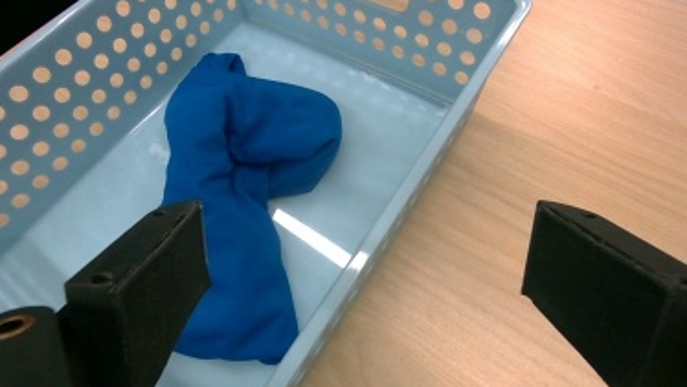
1. Estimate how far the cloth seen at column 243, row 200 lies from the point at column 329, row 21 in the physical scene. Tell me briefly.
About 5.7 inches.
2. Estimate how far the point at column 146, row 158 lies from the point at column 528, row 386 in the physical scene. Tell me briefly.
About 10.0 inches.
3. Estimate how far the point at column 206, row 360 lies from the point at column 436, row 210 in the physical scene. Tell me briefly.
About 5.8 inches.
4. Estimate how far the point at column 11, row 94 lies from the point at column 542, row 125 in the physical scene. Tell me briefly.
About 11.8 inches.
5. Is distance camera to the cloth seen at column 243, row 200 smaller than 10 inches?
Yes.
6. Give the depth of the point at column 528, row 386 relative to the camera. Tell me briefly.
About 7.4 inches.
7. Is it more than 3.8 inches from the camera to the point at column 436, row 210?
Yes.
